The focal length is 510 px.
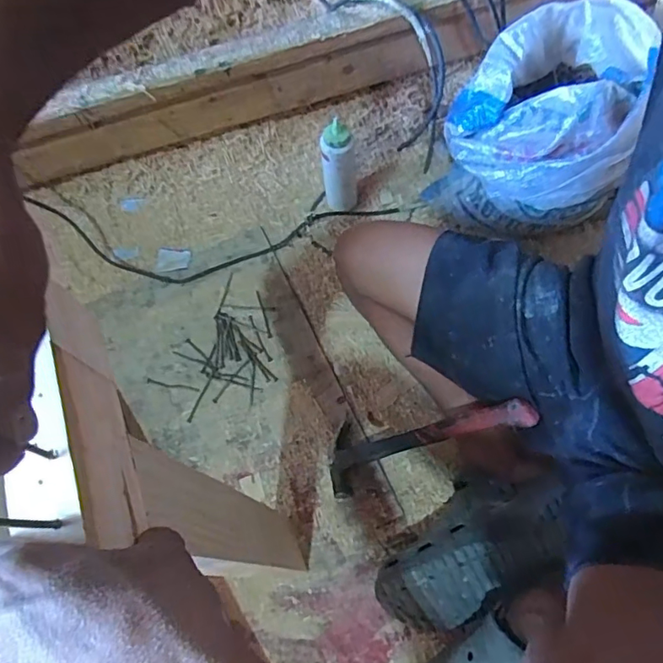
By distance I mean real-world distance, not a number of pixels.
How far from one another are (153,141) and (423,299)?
0.560 m

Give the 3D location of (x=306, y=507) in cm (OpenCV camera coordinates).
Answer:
(-3.4, 24.6, 69.9)

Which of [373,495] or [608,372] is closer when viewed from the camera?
[608,372]

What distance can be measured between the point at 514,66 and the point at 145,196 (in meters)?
0.643

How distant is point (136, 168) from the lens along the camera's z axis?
0.936 meters

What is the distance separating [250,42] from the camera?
81.1cm

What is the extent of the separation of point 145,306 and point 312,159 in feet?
1.330

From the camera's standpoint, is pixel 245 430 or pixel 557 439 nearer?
pixel 557 439

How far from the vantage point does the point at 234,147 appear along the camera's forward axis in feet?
3.108

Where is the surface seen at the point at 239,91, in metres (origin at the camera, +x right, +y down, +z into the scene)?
(-0.145, -0.381, 0.847)

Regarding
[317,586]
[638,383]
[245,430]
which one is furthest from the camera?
[245,430]

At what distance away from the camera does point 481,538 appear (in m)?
0.565

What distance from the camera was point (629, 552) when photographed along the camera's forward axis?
36.9 cm

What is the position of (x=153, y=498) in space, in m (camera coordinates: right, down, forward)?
(-0.108, 0.102, 0.308)

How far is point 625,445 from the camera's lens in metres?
0.430

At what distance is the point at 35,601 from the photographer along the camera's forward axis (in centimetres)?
18.2

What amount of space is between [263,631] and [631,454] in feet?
1.600

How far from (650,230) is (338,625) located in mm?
590

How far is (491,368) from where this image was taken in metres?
0.612

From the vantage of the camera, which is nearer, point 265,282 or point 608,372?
point 608,372

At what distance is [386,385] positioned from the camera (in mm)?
771

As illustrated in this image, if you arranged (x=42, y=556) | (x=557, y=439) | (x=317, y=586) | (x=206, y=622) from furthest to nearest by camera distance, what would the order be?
(x=317, y=586) > (x=557, y=439) > (x=42, y=556) > (x=206, y=622)

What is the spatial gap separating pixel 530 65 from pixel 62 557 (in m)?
0.788
